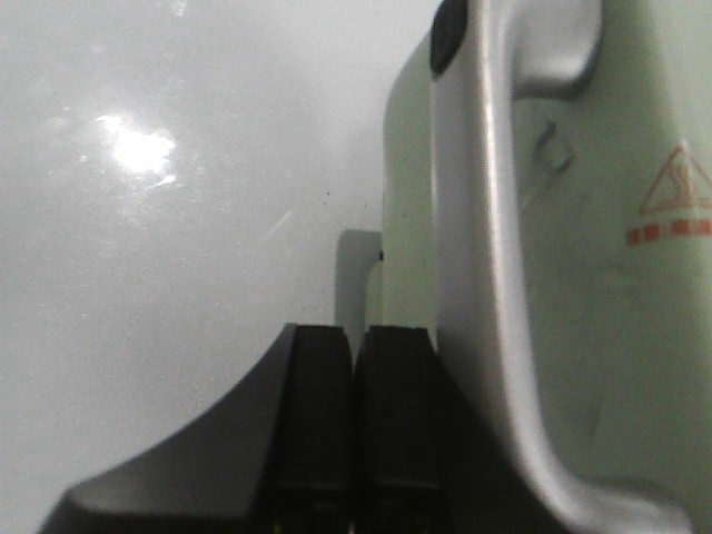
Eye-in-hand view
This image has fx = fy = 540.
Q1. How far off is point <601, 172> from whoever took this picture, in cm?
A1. 13.1 centimetres

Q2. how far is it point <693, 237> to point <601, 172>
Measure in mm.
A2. 27 millimetres

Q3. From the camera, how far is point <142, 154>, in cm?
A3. 32.8 centimetres

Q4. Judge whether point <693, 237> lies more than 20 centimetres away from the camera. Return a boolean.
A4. false

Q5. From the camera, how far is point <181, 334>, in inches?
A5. 11.9 inches

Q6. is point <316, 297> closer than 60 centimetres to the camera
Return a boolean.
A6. true

